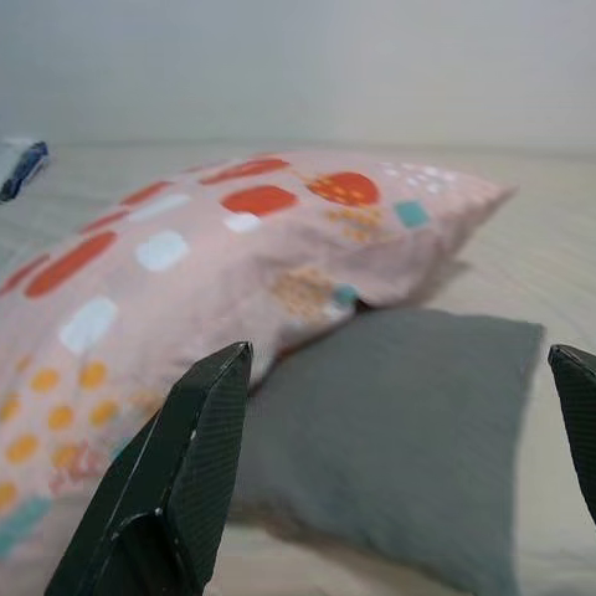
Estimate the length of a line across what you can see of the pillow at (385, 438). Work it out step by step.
Real size: about 20.5 cm
Edge pixels: (374, 549), (398, 311)
Size in the image = sqrt((398 - 374)^2 + (549 - 311)^2) = 239 px
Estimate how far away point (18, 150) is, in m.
0.982
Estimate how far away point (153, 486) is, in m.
0.069
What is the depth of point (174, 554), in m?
0.069
